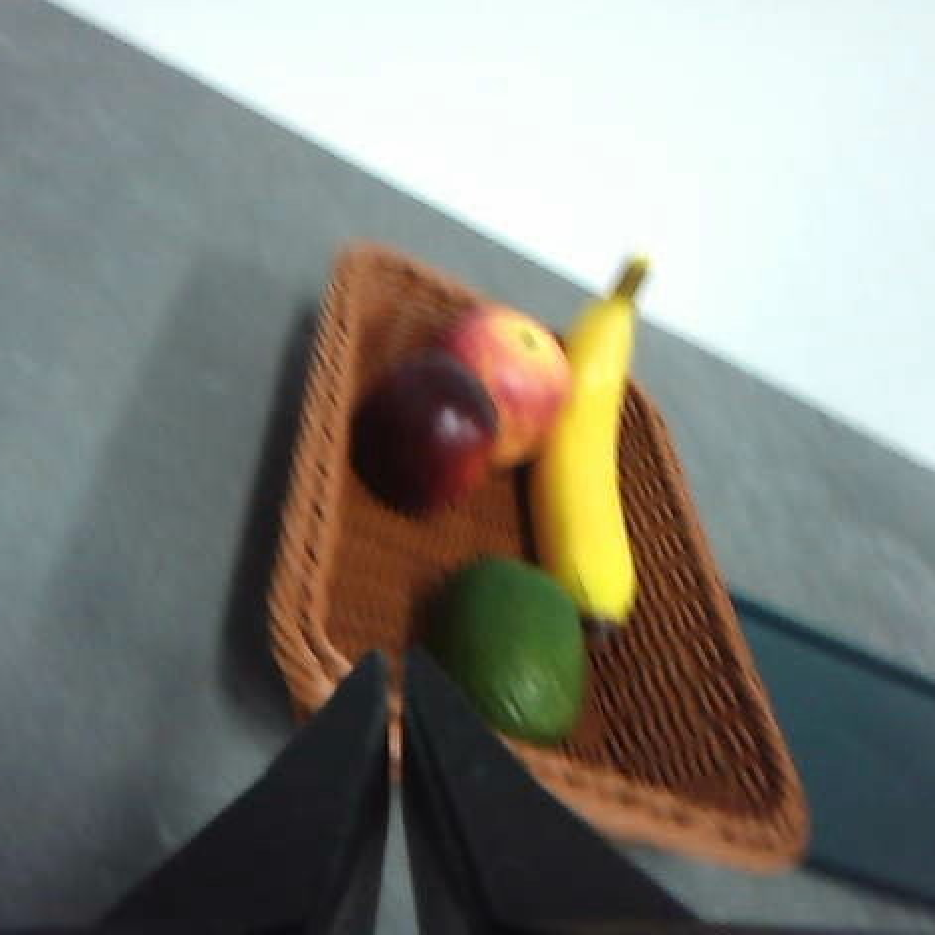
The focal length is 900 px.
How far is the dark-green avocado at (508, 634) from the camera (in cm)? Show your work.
Real size ≈ 6.4 cm
Endpoints: (455, 572), (579, 717)
Size in the image = √((579 − 455)² + (717 − 572)²) = 191 px
Depth = focal length × real size ÷ size in the image = 900 × 6.4 ÷ 191 = 30.2 cm
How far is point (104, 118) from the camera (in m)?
0.536
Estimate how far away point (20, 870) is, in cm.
22.8
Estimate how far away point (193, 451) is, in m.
0.366
